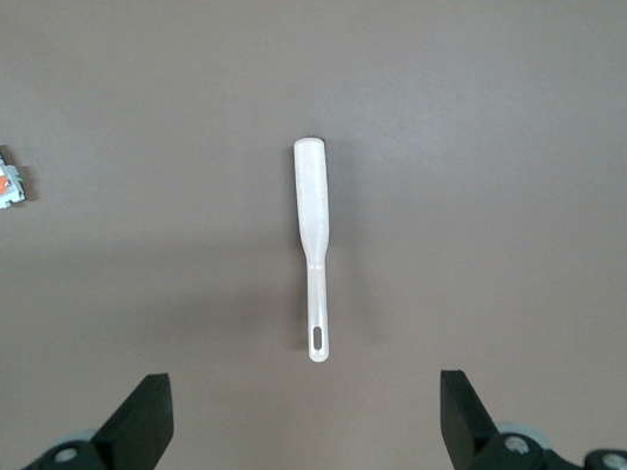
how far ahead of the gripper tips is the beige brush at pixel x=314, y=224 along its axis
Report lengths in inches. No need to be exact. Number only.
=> 16
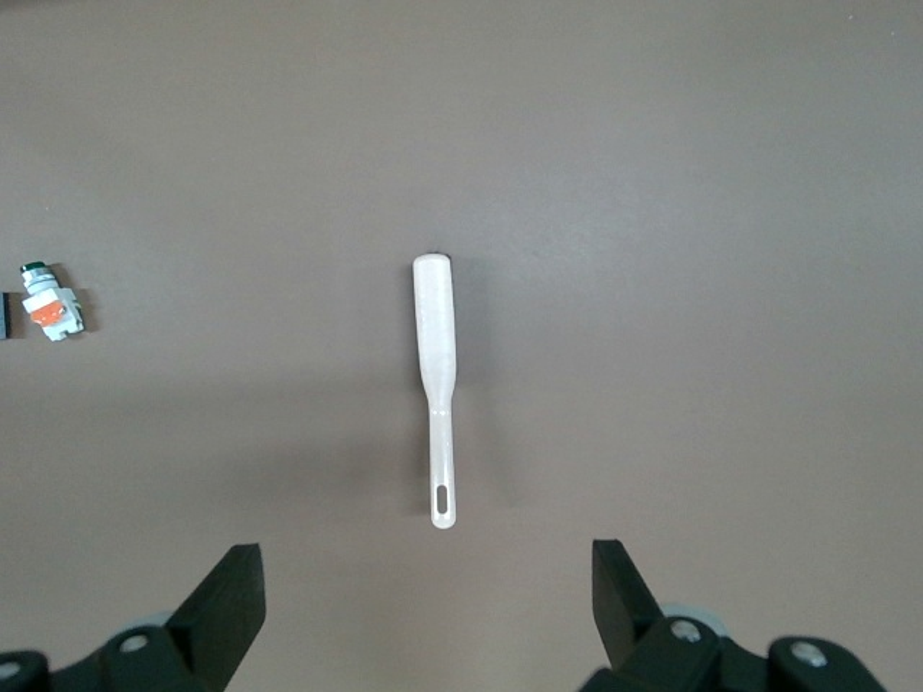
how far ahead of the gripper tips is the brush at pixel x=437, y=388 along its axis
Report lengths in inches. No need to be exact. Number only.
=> 16
